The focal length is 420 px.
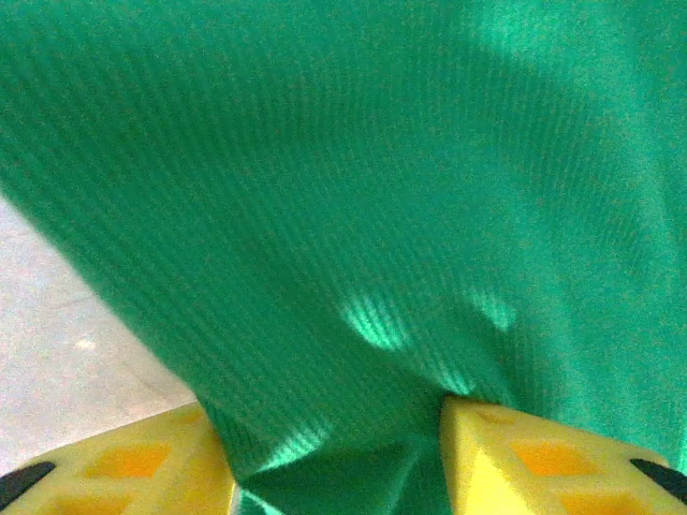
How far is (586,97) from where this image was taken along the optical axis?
9.3 centimetres

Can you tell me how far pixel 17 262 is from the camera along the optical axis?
78mm

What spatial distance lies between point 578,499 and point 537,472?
11 mm

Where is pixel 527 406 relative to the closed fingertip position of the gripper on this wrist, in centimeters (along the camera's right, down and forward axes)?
(4.4, -0.1, 0.6)

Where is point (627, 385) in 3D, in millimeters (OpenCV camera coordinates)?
(84, 37, 120)

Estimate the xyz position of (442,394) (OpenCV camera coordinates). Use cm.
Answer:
(2.2, 2.9, 8.9)

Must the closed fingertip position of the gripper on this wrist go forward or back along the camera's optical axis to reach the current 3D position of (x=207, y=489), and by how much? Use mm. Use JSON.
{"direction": "back", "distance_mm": 20}

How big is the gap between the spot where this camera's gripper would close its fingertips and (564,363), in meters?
0.055

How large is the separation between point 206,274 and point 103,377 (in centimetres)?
4.3

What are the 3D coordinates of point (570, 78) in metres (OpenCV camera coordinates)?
(0.051, -0.039, 0.091)

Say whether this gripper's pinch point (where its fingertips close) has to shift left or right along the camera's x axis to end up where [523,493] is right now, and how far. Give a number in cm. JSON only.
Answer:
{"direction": "right", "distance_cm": 2.4}

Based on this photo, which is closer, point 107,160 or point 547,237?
point 107,160

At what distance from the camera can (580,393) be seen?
0.108 meters

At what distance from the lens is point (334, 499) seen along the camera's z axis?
88 millimetres

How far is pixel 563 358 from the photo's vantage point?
0.100 metres

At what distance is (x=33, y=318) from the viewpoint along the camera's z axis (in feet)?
0.268

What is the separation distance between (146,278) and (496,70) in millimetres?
79

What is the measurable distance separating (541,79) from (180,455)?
3.95 inches

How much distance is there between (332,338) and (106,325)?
0.047 m

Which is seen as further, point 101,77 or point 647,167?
point 647,167

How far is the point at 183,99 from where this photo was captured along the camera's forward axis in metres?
0.065

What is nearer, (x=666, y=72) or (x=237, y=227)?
(x=237, y=227)

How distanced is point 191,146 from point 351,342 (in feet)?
0.147

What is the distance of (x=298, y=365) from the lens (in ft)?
0.252

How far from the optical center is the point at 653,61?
10.0 cm
